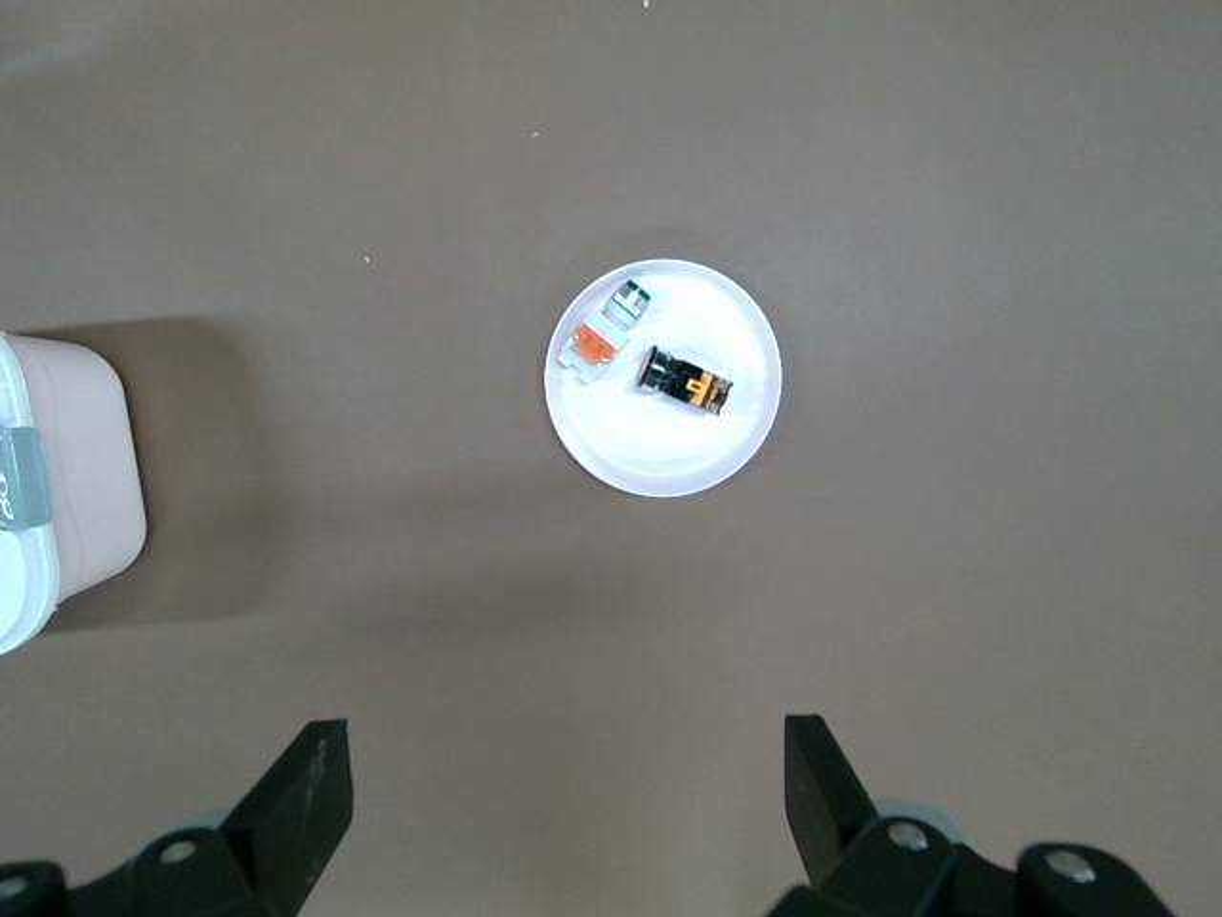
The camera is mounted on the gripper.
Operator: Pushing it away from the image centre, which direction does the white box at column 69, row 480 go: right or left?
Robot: left
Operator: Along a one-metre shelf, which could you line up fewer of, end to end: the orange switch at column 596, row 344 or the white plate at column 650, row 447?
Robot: the white plate
